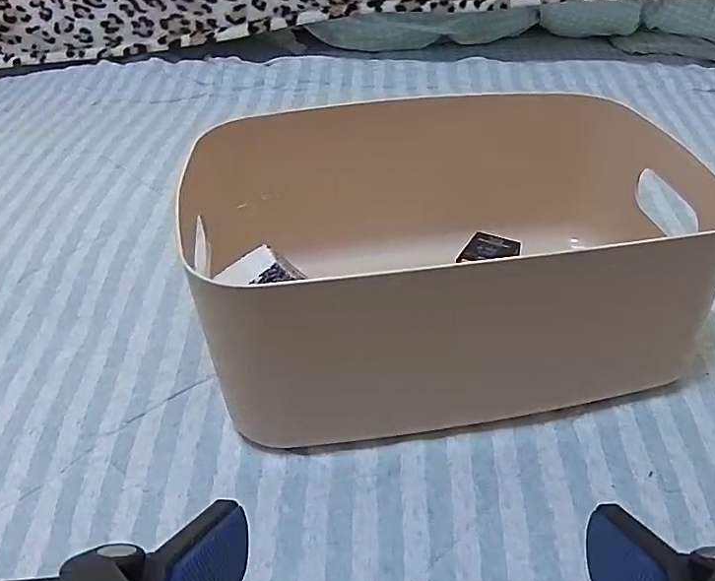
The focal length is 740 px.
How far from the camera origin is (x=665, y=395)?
40.3 centimetres

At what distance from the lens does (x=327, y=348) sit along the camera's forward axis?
32.5 cm

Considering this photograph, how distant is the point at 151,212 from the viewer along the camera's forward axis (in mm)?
575

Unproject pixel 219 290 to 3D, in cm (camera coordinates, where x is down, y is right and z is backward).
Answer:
(-0.1, -5.8, -30.4)

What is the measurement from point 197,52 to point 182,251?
63.5 centimetres

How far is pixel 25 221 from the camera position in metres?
0.568

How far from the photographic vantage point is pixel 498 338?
0.338 metres

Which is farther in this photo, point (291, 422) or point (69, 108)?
point (69, 108)

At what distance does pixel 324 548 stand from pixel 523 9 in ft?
2.572

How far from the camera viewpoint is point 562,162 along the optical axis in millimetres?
510

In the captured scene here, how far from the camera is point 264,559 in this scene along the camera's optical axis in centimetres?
32.4

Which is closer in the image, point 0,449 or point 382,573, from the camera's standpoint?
point 382,573

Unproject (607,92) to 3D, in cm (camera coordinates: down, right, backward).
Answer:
(-22.9, 27.8, -78.0)

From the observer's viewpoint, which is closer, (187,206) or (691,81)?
(187,206)

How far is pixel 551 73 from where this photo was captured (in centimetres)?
82.7

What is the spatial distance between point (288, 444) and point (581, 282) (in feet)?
0.542

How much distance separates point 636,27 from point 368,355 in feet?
2.594

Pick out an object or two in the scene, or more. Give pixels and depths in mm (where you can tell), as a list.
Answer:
- dark small packet (487, 247)
- white-and-black box (260, 268)
- tan plastic bin (469, 337): 333 mm
